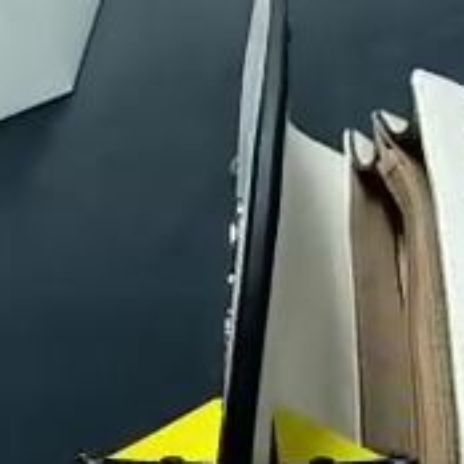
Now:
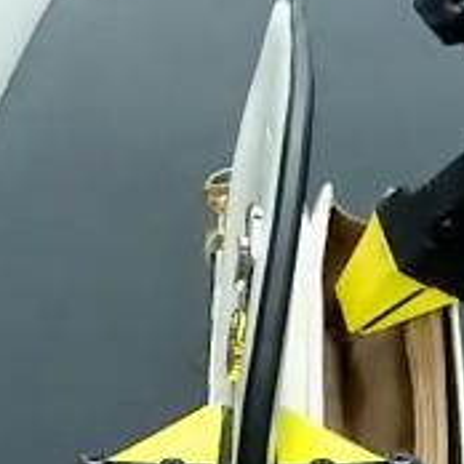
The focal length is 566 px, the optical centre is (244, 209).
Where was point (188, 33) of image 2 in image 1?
out of view
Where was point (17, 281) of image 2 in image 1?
[127, 210]
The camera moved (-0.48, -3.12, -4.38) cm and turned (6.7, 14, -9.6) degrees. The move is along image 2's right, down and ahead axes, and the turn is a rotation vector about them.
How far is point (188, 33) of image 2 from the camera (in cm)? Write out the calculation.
In image 1: out of view, so can't triangulate
Estimated depth ≈ 63.2 cm
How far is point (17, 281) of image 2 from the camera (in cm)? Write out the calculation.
In image 1: (127, 210)
Lens distortion: too large to triangulate
Estimated depth ≈ 40.8 cm
